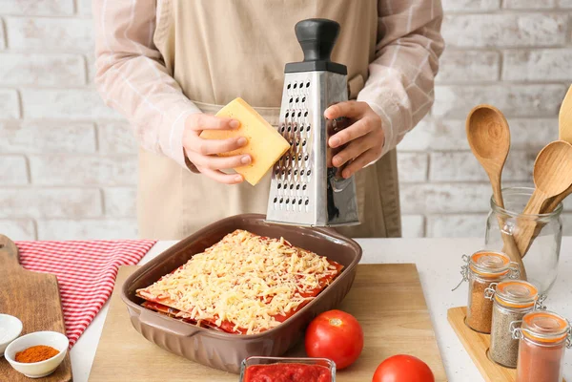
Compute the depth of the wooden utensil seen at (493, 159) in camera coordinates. The depth is 4.1 ft.
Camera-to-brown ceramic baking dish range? Approximately 3.6 ft.
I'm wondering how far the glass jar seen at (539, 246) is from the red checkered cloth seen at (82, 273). Approximately 2.0 ft.
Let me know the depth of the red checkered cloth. I'd estimate 4.4 ft.
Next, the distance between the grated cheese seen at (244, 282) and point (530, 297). Around 1.1 ft.
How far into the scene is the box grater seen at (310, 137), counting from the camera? 3.7 ft from the camera.
